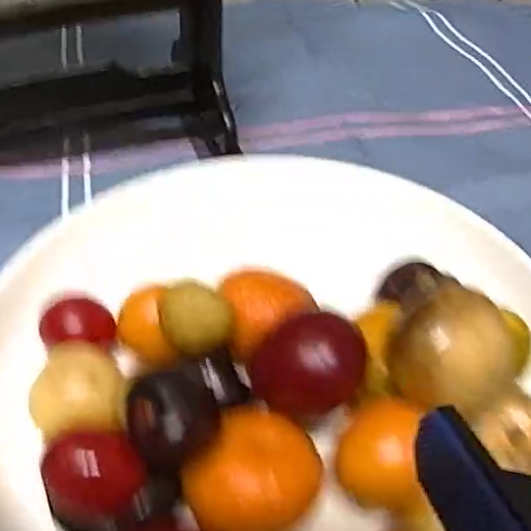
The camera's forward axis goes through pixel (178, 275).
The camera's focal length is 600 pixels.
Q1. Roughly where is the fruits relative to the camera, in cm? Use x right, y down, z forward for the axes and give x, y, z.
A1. (4.0, 4.0, 18.9)

